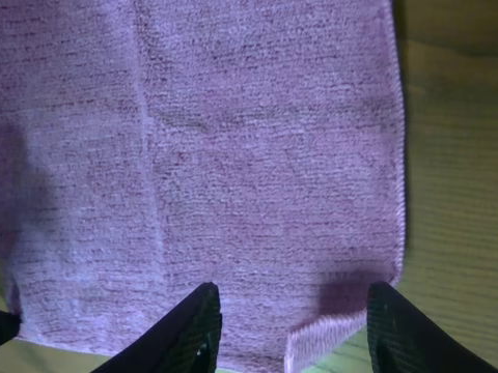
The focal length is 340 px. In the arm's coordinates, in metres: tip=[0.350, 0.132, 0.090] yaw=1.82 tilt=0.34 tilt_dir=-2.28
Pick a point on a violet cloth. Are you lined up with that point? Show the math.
Violet cloth: pixel (183, 123)
Spot straight below the gripper: (325, 220)
Offset right in the picture: about -0.085 m
Offset up in the picture: about 0.055 m
Picture right, in the arm's axes = (cos(yaw), sin(yaw)) = (cos(1.82), sin(1.82)) = (-0.247, 0.969)
Picture up, in the arm's axes = (-sin(yaw), cos(yaw)) = (-0.969, -0.247)
Move = offset right * picture right + offset up * picture up = -0.085 * (-0.247, 0.969) + 0.055 * (-0.969, -0.247) = (-0.032, -0.096) m
Goal = tip + move = (0.350, 0.132) + (-0.032, -0.096) = (0.318, 0.036) m
Distance to move = sqrt((-0.032)^2 + (-0.096)^2) = 0.101 m
Lined up (within 0.02 m)? 0.101 >= 0.02, so no
